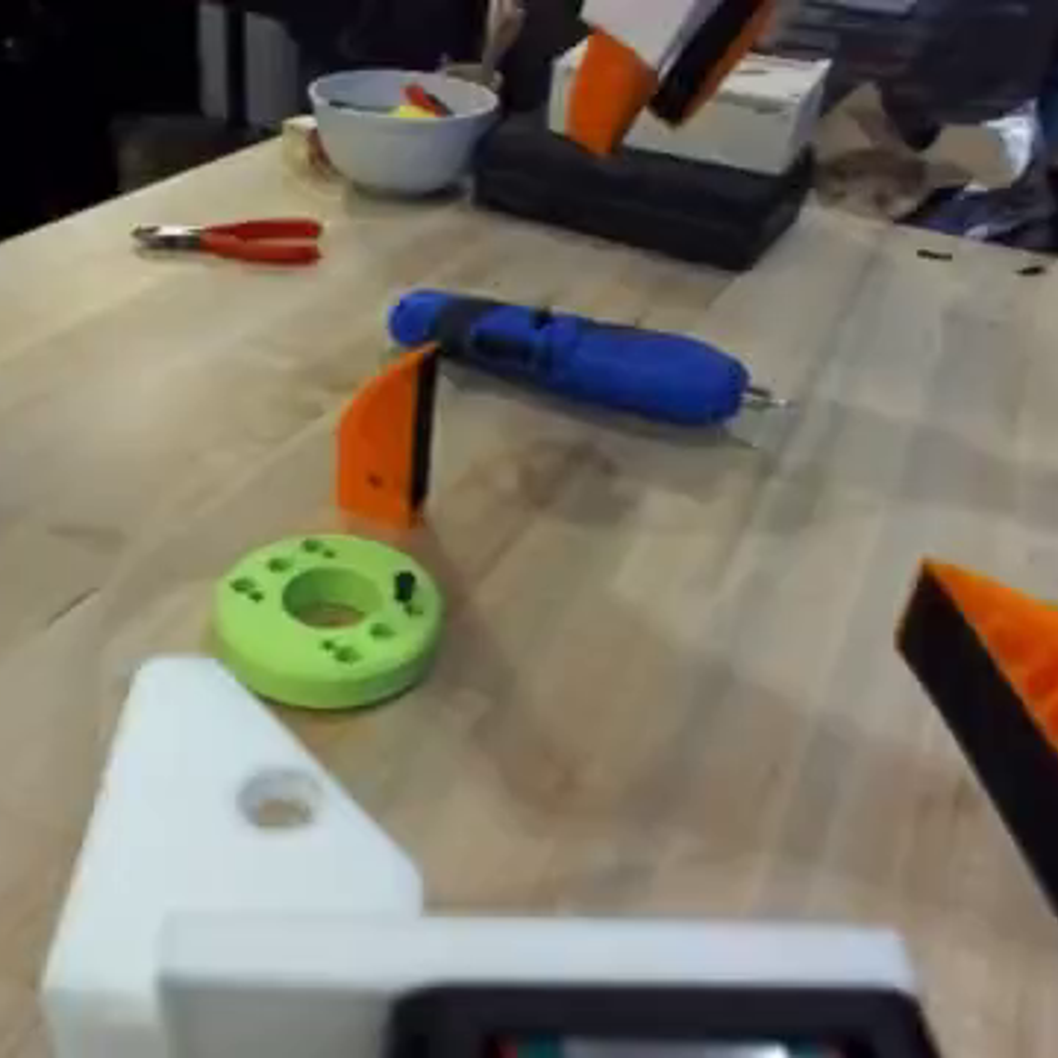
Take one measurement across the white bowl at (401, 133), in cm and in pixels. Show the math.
Real size ≈ 13.2 cm
Opposite edges: (318, 132), (486, 132)
Size in pixels = 486 - 318 = 168 px
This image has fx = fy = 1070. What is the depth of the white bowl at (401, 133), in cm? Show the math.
Distance from the camera = focal length · real size / size in pixels = 1070 · 13.2 / 168 = 84.1 cm
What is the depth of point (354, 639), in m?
0.401
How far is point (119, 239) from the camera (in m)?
0.770
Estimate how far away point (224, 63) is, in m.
2.804
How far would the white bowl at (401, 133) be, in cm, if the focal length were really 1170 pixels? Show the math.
Distance from the camera = focal length · real size / size in pixels = 1170 · 13.2 / 168 = 91.9 cm
